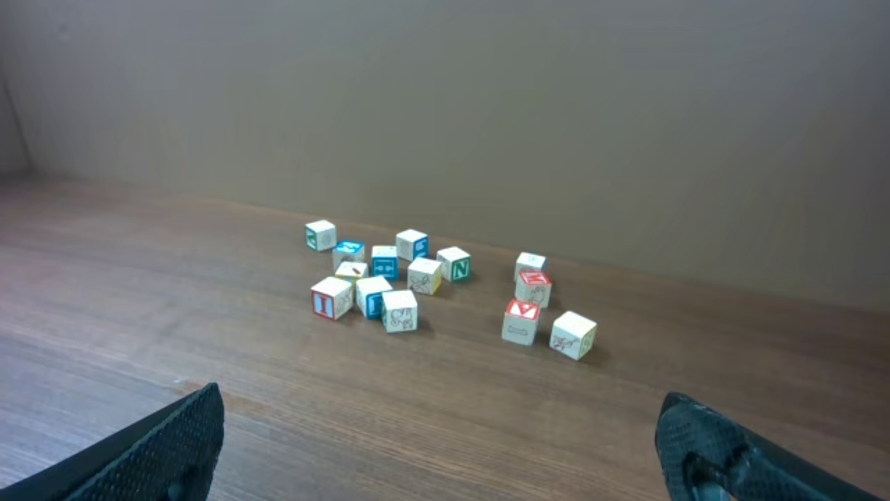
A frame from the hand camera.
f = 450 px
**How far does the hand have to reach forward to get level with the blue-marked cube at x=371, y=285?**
33.6 cm

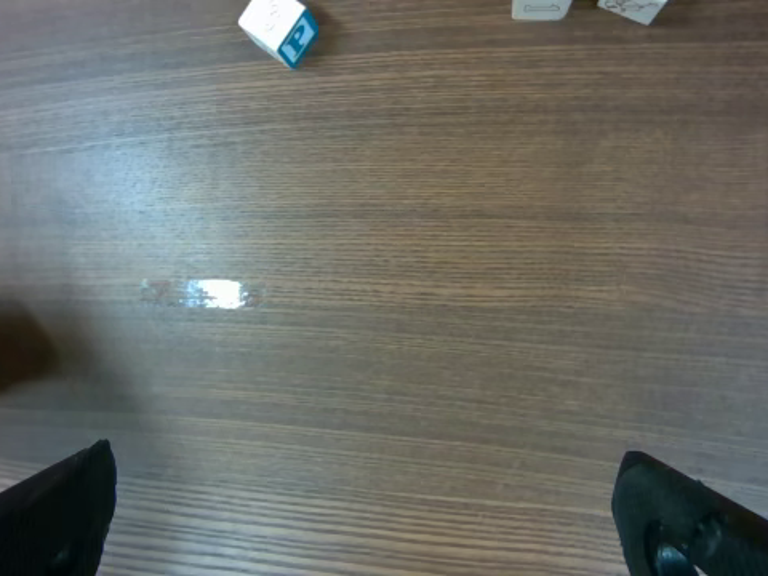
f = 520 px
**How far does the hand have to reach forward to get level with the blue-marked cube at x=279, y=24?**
26.1 cm

